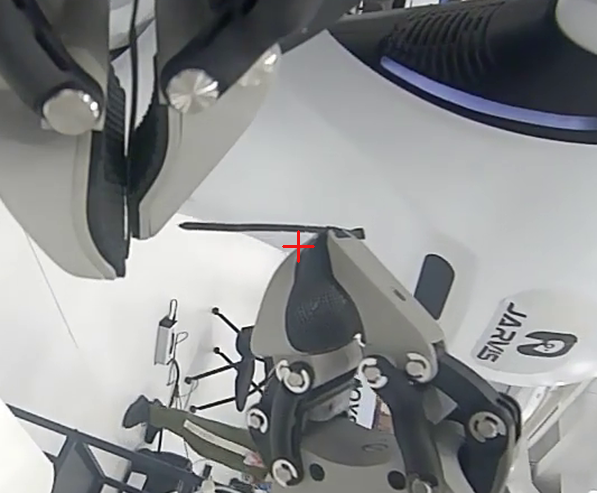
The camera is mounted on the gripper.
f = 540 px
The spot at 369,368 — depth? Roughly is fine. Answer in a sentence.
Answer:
Along the camera's viewing axis, the spot at 369,368 is 175 mm out.
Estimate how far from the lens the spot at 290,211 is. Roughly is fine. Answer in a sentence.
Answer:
The spot at 290,211 lies at roughly 456 mm from the camera.
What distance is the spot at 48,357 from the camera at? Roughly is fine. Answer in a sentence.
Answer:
Relative to the camera, the spot at 48,357 sits at a depth of 1771 mm.
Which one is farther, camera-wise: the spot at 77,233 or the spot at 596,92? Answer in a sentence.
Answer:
Measured from the camera, the farther of the spot at 77,233 and the spot at 596,92 is the spot at 596,92.
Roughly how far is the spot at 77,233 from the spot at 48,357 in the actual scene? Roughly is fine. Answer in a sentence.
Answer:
The spot at 77,233 and the spot at 48,357 are 1923 mm apart.
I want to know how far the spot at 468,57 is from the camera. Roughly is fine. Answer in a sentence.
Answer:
The spot at 468,57 has a depth from the camera of 393 mm.
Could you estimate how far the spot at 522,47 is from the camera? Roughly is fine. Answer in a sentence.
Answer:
The range from the camera to the spot at 522,47 is 380 mm.
